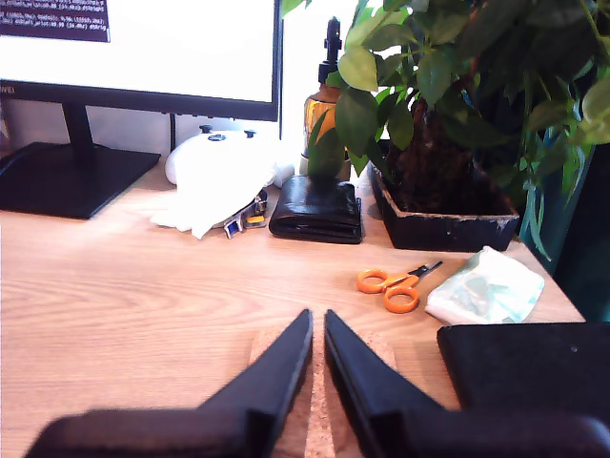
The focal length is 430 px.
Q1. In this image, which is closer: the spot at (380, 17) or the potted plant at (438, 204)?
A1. the spot at (380, 17)

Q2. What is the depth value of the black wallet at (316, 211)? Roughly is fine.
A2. roughly 0.45 m

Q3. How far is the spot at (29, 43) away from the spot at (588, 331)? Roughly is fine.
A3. roughly 0.54 m

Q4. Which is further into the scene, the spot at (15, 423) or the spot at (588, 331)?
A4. the spot at (588, 331)

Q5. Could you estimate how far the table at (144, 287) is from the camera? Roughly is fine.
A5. roughly 0.36 m

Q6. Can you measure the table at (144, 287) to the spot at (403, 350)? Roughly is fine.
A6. roughly 0.21 m

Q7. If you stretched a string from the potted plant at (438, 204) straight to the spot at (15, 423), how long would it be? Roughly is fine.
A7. roughly 0.42 m

